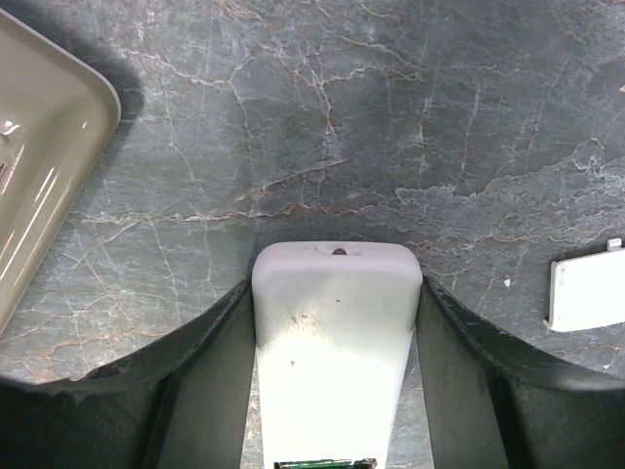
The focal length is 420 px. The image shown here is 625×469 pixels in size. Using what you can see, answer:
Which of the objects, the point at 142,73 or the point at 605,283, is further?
the point at 605,283

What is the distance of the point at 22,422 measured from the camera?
0.044 metres

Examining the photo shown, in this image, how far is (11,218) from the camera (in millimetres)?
115

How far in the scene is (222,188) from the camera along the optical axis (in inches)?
5.27

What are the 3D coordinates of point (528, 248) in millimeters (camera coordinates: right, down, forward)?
(80, 5, 150)

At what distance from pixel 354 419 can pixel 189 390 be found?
0.101 meters

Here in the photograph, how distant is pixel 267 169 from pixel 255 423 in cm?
11.9

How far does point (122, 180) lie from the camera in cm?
13.1

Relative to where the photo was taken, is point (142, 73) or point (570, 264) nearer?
point (142, 73)

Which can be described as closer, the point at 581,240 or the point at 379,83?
the point at 379,83

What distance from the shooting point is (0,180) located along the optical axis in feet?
0.356

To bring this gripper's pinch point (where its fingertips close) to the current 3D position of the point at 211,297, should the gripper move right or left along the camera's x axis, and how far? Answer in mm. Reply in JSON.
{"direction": "left", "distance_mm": 44}

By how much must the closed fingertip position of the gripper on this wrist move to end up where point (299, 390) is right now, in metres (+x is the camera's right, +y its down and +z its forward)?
(-0.013, 0.036, 0.002)

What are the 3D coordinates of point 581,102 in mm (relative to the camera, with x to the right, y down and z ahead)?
(84, -41, 125)

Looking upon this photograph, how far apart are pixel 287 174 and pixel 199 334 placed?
58mm

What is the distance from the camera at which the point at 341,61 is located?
0.117 metres

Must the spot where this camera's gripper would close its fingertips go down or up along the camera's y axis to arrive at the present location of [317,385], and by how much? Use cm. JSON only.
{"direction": "down", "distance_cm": 3.5}

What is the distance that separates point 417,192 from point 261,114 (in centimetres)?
5.5

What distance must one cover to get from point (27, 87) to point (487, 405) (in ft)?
0.384

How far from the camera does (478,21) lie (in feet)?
0.371

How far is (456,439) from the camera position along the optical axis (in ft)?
0.297

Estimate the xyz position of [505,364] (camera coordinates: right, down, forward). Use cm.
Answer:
(3.5, 2.3, 7.3)

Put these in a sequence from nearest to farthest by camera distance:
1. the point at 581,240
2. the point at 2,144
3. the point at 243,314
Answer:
the point at 2,144 < the point at 243,314 < the point at 581,240

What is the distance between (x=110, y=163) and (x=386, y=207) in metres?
0.086

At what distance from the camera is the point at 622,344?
0.178 m

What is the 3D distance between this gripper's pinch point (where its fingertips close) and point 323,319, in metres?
0.018

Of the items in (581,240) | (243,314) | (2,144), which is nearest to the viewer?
(2,144)
